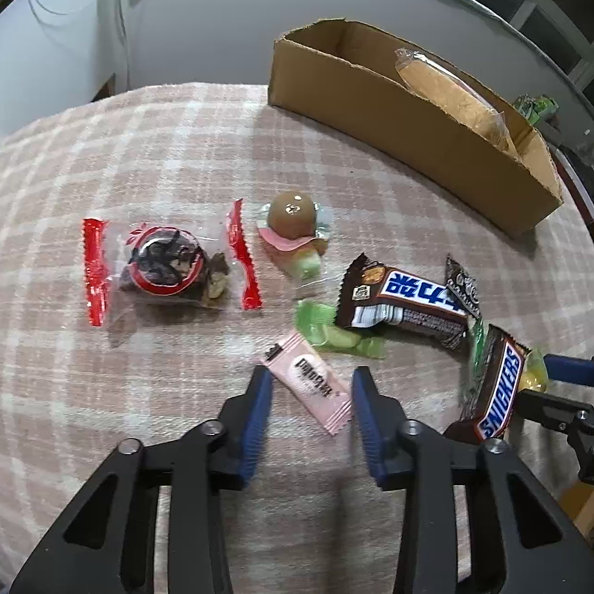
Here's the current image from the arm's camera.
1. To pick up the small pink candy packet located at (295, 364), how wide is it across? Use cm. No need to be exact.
Looks like 2 cm.
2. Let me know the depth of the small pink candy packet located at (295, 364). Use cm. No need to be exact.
Looks like 13 cm.
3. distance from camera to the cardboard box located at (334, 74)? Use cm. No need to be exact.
That's 15 cm.
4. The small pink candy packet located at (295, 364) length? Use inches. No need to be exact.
Probably 2 in.
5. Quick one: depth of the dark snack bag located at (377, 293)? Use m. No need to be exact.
The depth is 0.14 m.
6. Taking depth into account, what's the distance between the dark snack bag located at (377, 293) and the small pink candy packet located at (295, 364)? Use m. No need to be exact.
Around 0.05 m, point to point.
